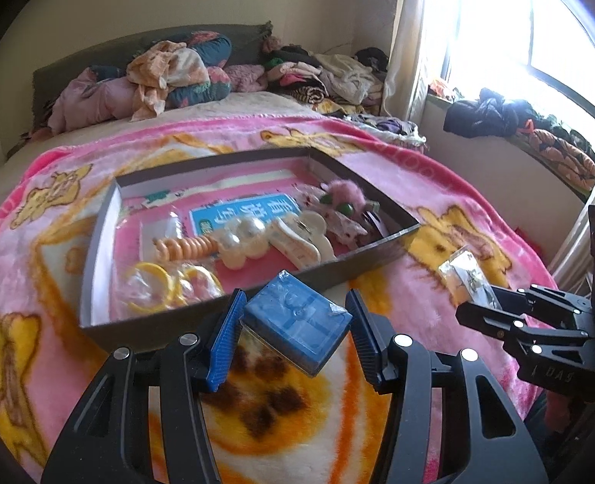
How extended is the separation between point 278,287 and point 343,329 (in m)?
0.034

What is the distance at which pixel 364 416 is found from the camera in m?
0.120

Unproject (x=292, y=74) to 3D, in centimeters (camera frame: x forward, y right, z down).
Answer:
(128.4, -2.8, -111.1)

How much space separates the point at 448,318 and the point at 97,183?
0.520 m

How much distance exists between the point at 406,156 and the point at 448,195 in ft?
0.481

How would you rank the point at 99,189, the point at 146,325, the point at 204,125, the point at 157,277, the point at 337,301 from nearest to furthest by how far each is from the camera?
the point at 146,325 < the point at 157,277 < the point at 337,301 < the point at 99,189 < the point at 204,125

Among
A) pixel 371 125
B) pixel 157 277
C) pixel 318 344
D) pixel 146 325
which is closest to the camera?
pixel 318 344

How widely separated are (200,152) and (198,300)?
343mm

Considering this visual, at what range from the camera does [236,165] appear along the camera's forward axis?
318 mm

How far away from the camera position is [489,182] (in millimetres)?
1091

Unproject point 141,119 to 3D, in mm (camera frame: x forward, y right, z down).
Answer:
(715, -639, -498)

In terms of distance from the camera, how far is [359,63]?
1464 millimetres

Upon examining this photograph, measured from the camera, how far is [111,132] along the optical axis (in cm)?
59.5

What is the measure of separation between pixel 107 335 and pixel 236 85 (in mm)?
1606

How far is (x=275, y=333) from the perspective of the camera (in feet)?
0.297

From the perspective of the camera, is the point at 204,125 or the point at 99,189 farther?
the point at 204,125

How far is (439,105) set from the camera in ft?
4.328

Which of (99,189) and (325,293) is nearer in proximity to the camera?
(325,293)

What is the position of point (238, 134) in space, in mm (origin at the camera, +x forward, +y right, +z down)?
(497, -137, -249)

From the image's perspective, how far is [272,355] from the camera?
145 mm

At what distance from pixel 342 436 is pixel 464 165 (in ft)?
5.561

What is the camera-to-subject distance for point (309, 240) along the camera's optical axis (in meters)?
0.190
